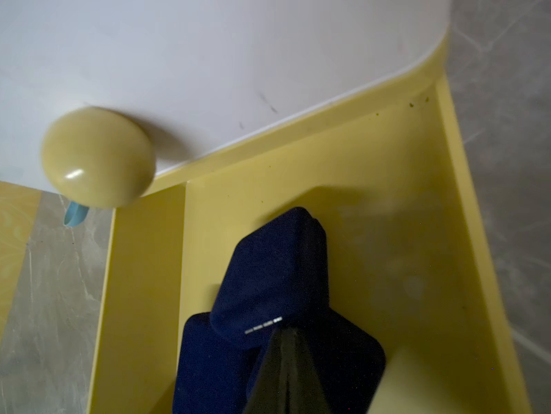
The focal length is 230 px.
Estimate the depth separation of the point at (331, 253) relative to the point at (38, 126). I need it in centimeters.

approximately 5.7 cm

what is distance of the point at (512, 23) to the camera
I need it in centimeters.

approximately 11.5 cm

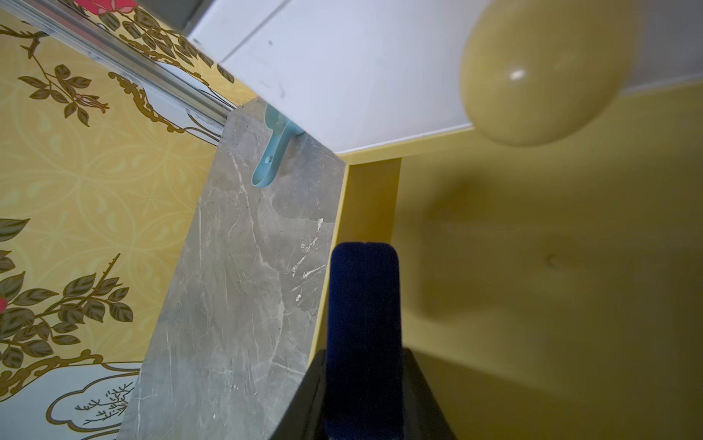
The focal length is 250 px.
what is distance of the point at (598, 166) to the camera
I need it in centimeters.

approximately 11.8 cm

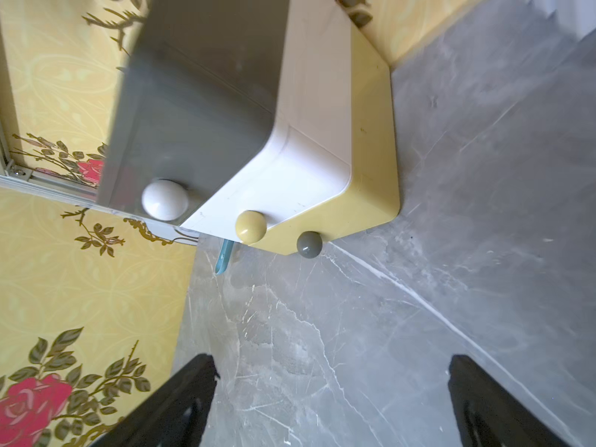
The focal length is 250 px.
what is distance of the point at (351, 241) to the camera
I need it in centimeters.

approximately 27.9 cm

